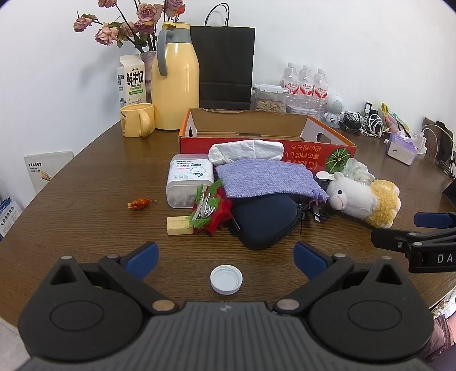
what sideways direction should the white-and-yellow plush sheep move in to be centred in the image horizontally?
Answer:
Left
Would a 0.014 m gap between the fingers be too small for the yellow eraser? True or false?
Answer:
True
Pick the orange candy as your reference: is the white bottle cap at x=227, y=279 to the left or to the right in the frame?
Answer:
Right
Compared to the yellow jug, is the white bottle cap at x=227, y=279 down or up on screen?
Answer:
Down
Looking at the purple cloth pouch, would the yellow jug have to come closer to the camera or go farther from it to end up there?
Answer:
Closer
